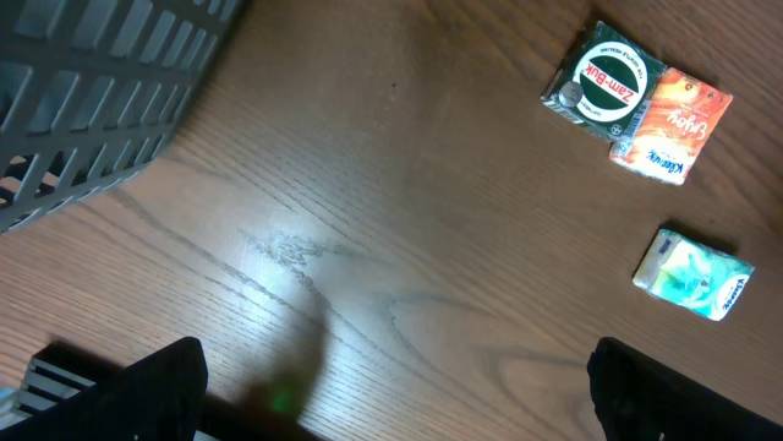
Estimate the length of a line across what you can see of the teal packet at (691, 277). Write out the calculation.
True size ~ 5.1 cm
Opposite edges: (680, 305), (704, 246)
Size in pixels = sqrt((704 - 680)**2 + (305 - 246)**2) = 64 px
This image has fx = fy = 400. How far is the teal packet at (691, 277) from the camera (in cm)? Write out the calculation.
Depth = focal length * true size / size in pixels = 400 * 5.1 / 64 = 31.9 cm
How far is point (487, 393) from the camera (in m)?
0.371
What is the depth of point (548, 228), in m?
0.336
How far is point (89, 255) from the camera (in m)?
0.329
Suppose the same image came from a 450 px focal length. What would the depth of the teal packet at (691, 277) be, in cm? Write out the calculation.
Depth = focal length * true size / size in pixels = 450 * 5.1 / 64 = 35.9 cm
